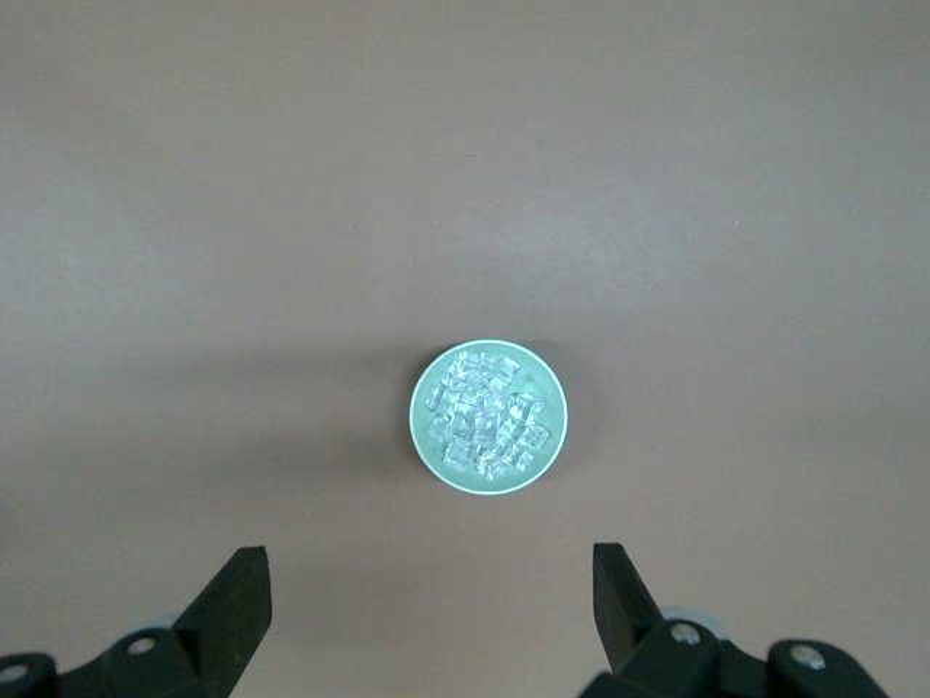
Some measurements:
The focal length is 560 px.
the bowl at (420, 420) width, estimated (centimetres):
14
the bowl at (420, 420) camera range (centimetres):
50
